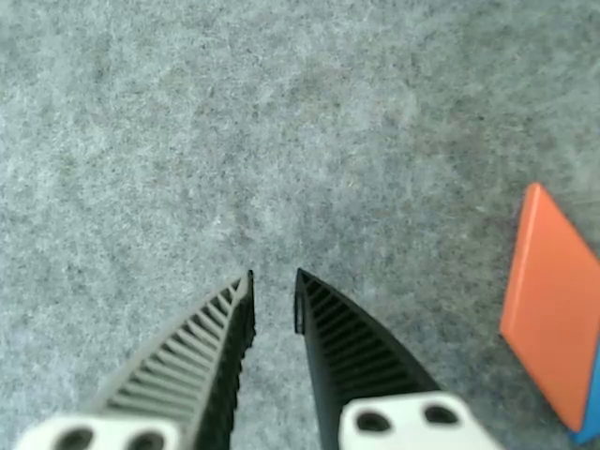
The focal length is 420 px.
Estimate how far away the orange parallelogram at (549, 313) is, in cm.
12.9
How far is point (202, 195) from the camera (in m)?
0.17
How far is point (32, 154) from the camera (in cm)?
18.1
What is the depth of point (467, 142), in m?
0.15
